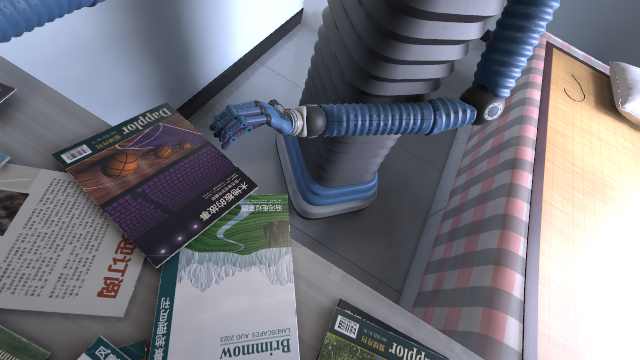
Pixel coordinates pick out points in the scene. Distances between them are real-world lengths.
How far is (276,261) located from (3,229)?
0.411 m

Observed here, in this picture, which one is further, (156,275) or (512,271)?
(512,271)

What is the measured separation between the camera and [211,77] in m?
1.449

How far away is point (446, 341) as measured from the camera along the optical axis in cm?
50.0

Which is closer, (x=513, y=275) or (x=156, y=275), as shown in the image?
(x=156, y=275)

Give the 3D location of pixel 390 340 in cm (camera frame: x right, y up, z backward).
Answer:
(12.0, -27.3, -46.7)

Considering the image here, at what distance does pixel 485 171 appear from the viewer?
3.963 feet

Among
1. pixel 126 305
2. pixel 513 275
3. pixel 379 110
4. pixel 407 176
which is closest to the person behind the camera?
pixel 126 305

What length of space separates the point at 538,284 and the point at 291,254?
31.67 inches

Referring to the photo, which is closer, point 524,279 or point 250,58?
point 524,279

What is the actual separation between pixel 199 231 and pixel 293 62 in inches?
63.47

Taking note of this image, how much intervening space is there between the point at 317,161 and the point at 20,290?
851mm

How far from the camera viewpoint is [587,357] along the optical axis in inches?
29.97

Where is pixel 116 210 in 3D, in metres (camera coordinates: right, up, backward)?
(-0.337, -0.051, -0.455)

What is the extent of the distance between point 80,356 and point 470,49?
2.990 meters

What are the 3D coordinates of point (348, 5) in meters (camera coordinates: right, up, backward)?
(0.069, 0.422, -0.664)

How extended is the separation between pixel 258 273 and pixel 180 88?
1.141 m

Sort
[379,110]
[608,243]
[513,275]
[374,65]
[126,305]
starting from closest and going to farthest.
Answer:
[126,305] → [374,65] → [379,110] → [513,275] → [608,243]

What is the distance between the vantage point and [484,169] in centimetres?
122.4

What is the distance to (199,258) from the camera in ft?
1.501

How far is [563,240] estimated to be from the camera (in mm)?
936

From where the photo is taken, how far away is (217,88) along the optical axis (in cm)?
153.0

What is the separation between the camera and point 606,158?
1.212 metres
